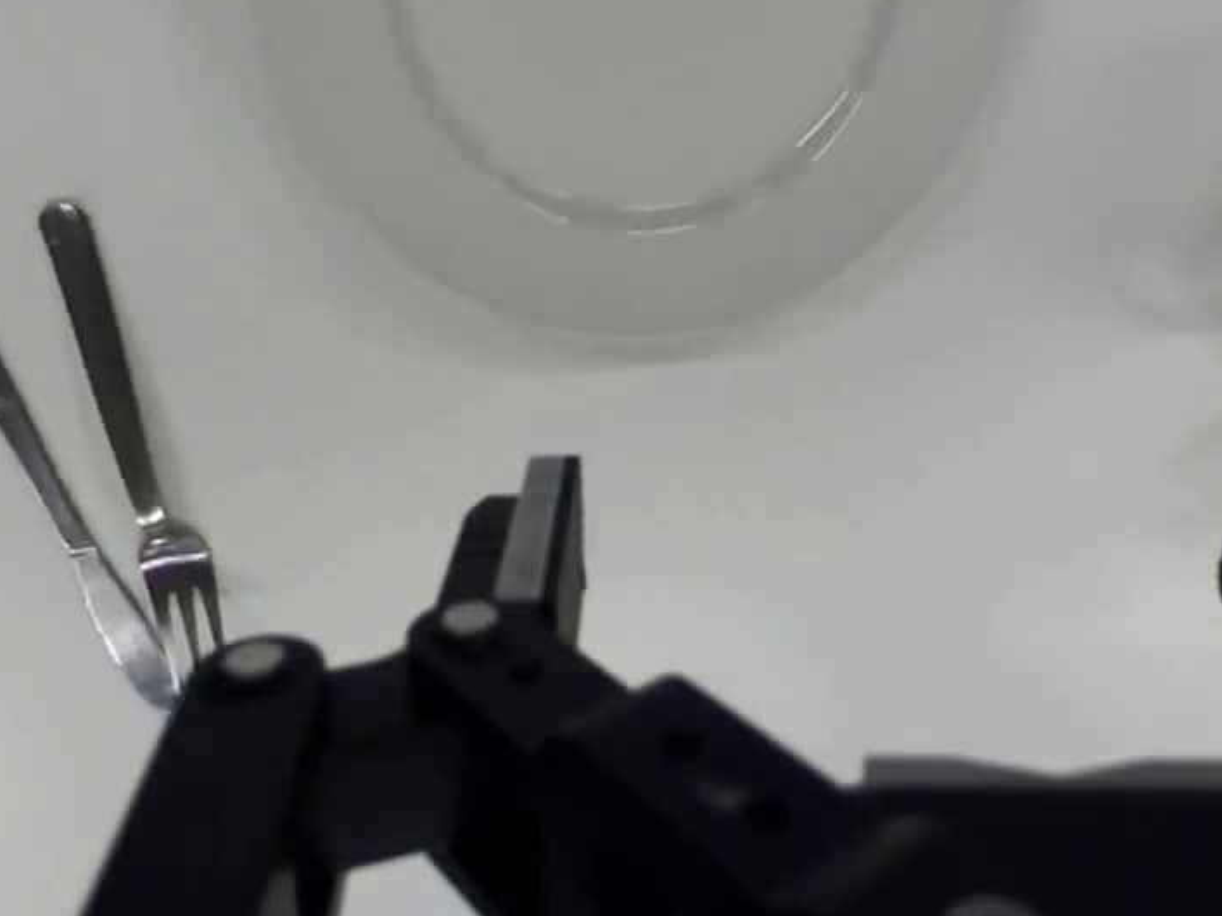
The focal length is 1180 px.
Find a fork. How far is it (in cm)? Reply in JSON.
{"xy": [171, 547], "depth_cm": 44.5}
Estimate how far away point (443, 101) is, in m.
0.40
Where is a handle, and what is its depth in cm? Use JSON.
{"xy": [64, 227], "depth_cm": 39.1}
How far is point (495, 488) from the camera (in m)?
0.47
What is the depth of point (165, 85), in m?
0.38
